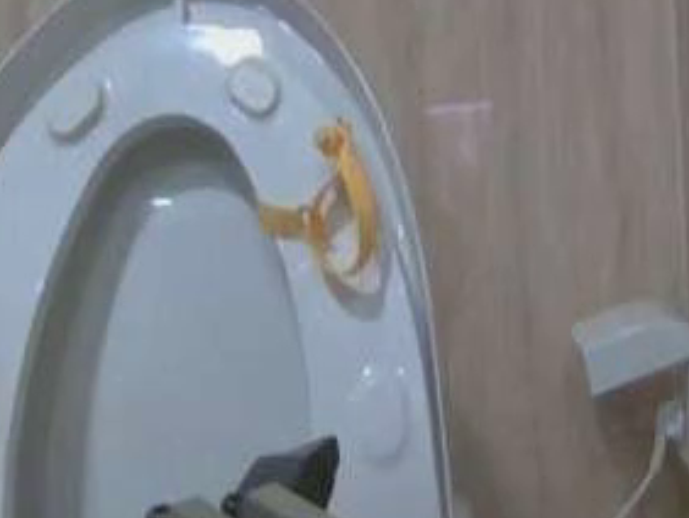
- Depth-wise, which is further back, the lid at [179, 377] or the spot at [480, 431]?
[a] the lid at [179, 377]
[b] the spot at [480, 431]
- [b]
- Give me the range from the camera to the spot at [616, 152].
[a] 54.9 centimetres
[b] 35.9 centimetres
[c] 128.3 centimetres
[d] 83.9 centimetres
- [d]
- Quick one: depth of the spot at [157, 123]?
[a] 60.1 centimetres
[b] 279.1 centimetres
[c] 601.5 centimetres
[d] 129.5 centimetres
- [a]
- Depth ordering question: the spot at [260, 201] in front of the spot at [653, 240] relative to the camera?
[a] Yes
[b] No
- [a]
